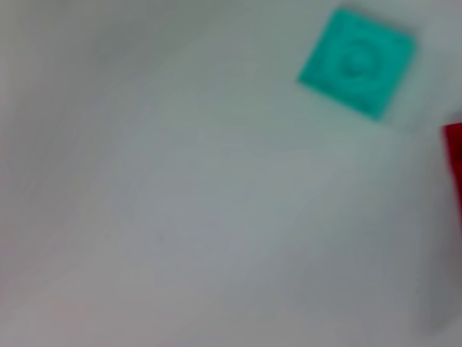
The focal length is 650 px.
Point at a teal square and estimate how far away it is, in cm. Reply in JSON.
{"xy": [361, 57], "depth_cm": 23.7}
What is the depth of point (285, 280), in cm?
23.0
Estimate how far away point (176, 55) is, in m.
0.268
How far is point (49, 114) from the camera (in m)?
0.279
